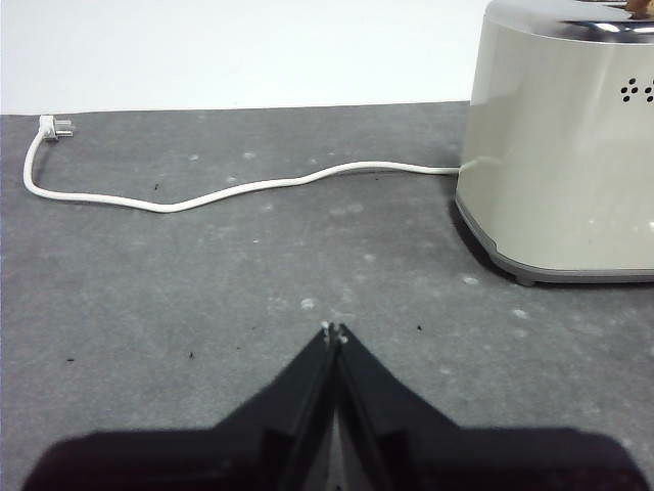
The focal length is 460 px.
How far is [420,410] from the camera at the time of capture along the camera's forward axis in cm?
8.5

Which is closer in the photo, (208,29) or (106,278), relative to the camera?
(106,278)

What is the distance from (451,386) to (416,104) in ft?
1.843

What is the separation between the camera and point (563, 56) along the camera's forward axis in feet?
0.846

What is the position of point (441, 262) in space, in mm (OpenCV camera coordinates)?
(86, 13, 371)

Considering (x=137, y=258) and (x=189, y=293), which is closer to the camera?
(x=189, y=293)

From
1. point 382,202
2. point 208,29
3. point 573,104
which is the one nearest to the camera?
point 573,104

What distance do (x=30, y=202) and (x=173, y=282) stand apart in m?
0.218

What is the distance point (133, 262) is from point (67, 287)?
0.159 feet

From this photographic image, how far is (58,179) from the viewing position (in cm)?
49.8

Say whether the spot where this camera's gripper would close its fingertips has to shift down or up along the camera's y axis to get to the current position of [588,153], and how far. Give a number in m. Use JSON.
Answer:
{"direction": "up", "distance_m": 0.082}

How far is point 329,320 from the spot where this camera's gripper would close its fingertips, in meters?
0.181

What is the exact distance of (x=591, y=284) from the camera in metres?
0.346

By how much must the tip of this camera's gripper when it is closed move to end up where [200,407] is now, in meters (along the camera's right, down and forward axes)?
(-0.073, 0.061, 0.121)

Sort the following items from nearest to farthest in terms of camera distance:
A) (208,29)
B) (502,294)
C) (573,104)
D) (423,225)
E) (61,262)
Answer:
(573,104) → (502,294) → (61,262) → (423,225) → (208,29)

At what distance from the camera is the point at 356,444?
9.3 centimetres

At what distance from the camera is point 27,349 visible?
0.952 feet

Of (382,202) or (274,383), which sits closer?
(274,383)

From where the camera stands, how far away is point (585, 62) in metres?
0.253

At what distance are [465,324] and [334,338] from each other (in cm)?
20.9

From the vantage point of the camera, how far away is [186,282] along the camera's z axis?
0.347m

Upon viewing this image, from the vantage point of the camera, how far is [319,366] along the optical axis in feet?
0.340

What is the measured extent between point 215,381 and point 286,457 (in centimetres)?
21.4

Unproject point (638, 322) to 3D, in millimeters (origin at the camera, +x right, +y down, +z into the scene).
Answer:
(203, 51, 312)

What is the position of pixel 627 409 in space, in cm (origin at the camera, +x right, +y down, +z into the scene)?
(15.9, 8.9, 25.3)

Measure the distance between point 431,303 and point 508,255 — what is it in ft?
0.215

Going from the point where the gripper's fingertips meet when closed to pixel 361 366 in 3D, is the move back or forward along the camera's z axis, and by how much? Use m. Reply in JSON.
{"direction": "back", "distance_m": 0.030}
